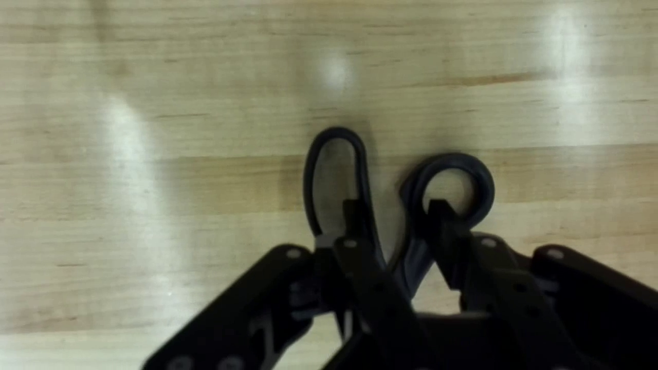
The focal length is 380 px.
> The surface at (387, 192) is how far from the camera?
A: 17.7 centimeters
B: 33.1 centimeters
A
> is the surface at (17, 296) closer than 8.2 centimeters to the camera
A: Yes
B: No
B
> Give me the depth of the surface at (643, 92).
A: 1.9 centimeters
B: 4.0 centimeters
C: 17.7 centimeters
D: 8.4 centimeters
C
